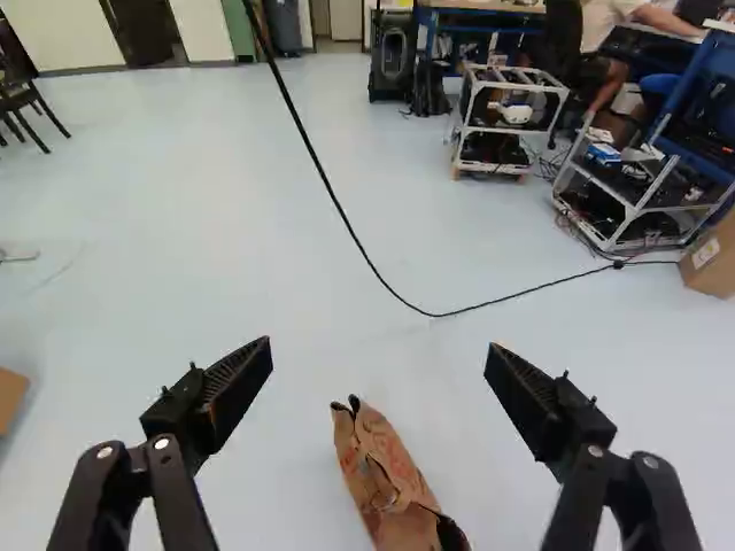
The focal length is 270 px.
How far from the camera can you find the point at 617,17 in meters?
1.597

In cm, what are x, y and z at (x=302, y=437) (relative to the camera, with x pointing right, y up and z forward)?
(-23.8, -49.0, 88.1)

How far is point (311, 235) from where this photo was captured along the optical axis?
1.556 metres

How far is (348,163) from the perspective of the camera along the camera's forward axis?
7.107ft

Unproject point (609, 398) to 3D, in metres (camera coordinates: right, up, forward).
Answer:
(0.847, -0.411, 0.977)

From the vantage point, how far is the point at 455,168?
202.5 cm

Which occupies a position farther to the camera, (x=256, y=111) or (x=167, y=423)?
(x=256, y=111)

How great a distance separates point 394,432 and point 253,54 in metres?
6.138

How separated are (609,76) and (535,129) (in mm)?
1440

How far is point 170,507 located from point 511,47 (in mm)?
3912

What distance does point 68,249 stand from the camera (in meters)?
1.417

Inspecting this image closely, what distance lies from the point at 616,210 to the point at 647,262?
334 mm

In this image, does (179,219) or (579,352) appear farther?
(179,219)

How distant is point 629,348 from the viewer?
112.2cm

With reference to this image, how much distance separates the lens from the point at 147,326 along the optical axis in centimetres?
113.1

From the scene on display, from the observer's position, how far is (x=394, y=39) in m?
2.839

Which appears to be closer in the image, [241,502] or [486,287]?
[241,502]

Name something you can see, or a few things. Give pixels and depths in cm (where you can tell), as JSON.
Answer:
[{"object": "brown paper grocery bag", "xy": [391, 488], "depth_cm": 55.2}, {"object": "black cable", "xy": [434, 315]}]
